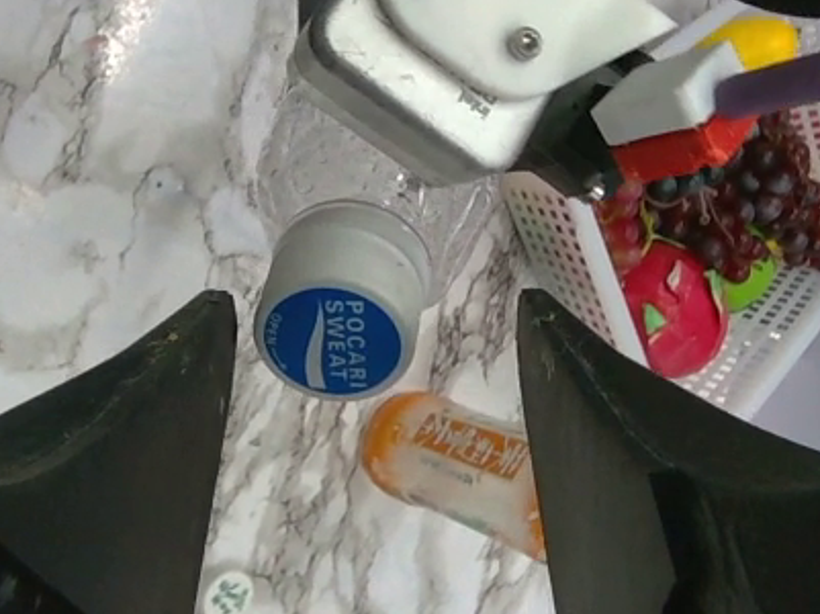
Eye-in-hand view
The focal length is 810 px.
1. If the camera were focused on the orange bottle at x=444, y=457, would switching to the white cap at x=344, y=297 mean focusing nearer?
Yes.
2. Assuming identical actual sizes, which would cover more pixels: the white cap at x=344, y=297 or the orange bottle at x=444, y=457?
The white cap.
